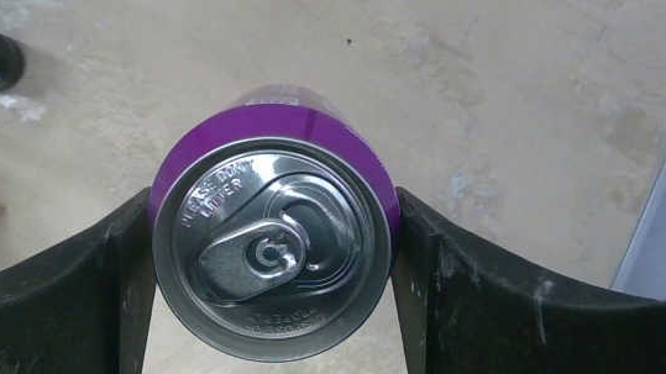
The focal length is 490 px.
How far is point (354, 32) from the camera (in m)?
0.37
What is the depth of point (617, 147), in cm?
39.8
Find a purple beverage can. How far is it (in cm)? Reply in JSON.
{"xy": [274, 209], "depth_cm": 10.9}
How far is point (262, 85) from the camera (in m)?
0.36
